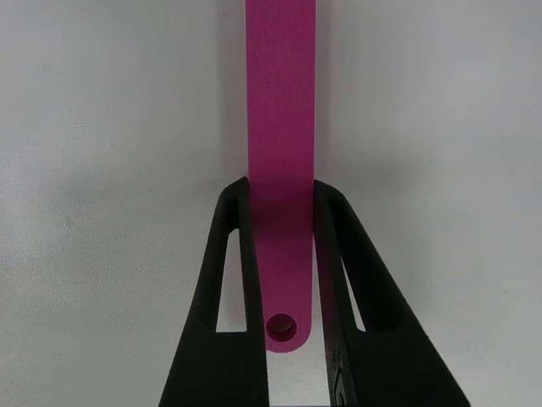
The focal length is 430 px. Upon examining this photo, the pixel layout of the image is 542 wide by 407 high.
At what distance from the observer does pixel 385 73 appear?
0.115 m

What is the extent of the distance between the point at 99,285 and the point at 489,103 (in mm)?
119

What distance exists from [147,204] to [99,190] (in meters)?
0.013

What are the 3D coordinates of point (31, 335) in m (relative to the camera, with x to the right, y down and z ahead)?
(-0.069, 0.038, 0.119)

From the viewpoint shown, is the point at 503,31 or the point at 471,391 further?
the point at 471,391

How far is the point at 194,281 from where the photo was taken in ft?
0.398

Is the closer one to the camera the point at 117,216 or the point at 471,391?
the point at 117,216

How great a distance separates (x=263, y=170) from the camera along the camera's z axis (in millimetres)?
110

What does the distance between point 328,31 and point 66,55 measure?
0.066m

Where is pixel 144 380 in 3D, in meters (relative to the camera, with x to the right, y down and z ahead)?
(-0.038, 0.053, 0.126)

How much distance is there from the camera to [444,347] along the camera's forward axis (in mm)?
136

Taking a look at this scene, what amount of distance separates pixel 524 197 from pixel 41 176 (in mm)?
135

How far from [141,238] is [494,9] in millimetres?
112

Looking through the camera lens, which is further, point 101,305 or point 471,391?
point 471,391

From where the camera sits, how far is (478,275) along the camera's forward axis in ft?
0.432

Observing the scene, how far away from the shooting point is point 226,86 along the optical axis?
0.364ft

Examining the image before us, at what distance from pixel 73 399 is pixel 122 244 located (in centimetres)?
5.2

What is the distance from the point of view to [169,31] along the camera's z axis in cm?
10.7

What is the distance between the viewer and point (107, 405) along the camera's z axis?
12.7 cm

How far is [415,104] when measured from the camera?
118 mm

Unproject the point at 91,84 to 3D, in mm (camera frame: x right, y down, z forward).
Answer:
(-46, -30, 107)
